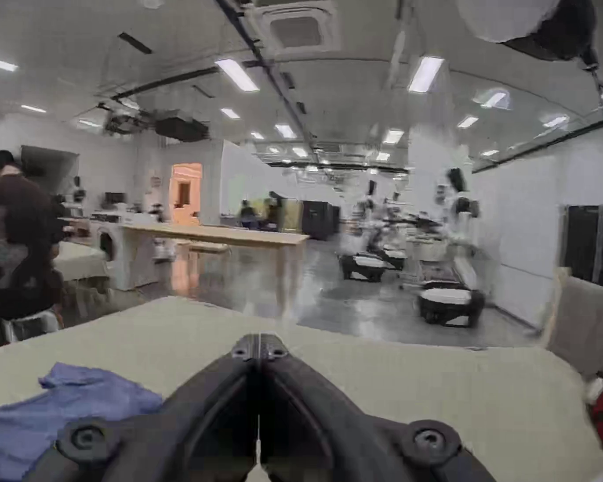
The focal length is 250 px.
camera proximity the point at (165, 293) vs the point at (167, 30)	The point at (165, 293)
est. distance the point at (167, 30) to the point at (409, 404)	6.85 m
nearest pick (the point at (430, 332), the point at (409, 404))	The point at (409, 404)
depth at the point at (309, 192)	8.59 m
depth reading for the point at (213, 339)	0.86 m
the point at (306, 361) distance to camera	0.80 m
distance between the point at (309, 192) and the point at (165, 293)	6.84 m
